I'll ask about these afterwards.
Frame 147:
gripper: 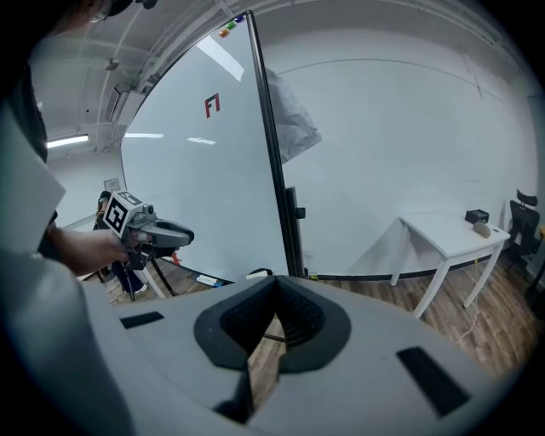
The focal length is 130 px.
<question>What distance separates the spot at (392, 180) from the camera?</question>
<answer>84.1cm.</answer>
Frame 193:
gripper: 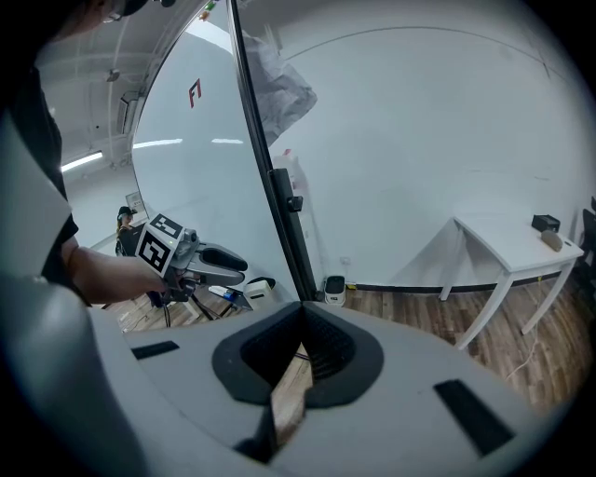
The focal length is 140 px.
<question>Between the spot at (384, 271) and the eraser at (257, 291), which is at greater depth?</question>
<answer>The spot at (384, 271).</answer>
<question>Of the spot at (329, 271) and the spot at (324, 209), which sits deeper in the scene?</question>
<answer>The spot at (329, 271).</answer>
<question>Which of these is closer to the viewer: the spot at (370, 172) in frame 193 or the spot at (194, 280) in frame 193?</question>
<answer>The spot at (194, 280) in frame 193.</answer>
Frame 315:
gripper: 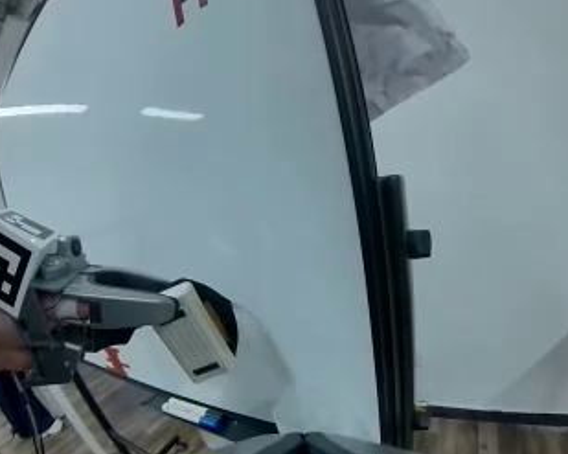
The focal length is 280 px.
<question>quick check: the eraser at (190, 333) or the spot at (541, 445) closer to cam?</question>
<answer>The eraser at (190, 333).</answer>
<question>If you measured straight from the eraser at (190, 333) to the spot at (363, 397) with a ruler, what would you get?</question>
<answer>20.4cm.</answer>
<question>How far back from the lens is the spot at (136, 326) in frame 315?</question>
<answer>22.3cm.</answer>
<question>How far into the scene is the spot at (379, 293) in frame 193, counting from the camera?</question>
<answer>124.0cm.</answer>
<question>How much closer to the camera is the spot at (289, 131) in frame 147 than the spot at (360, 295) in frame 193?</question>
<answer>103.5cm.</answer>
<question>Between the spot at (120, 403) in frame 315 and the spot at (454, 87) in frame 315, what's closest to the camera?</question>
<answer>The spot at (454, 87) in frame 315.</answer>
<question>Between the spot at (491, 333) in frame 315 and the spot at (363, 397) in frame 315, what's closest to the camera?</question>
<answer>The spot at (363, 397) in frame 315.</answer>
